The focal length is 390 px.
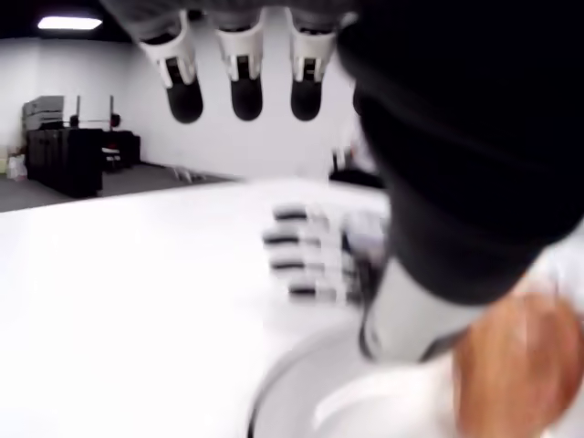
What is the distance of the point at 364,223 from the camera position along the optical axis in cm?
19.1

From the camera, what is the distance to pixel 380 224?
7.68 inches

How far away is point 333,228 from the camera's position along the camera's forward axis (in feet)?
0.936

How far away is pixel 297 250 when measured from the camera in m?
0.299

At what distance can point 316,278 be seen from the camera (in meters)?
0.300

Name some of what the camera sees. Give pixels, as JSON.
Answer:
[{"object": "bench", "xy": [118, 292]}]

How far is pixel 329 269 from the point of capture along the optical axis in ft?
0.968

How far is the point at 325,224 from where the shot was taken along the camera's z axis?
28.6 cm
